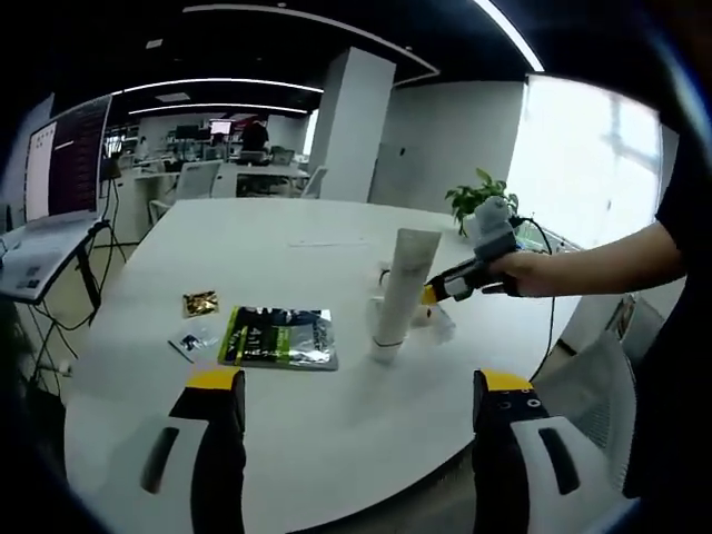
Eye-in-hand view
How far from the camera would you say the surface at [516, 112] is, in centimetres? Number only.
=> 184.5
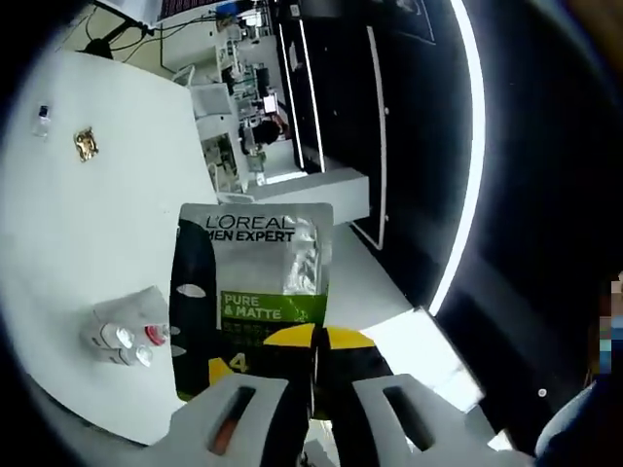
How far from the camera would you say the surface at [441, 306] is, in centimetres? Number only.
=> 231.0
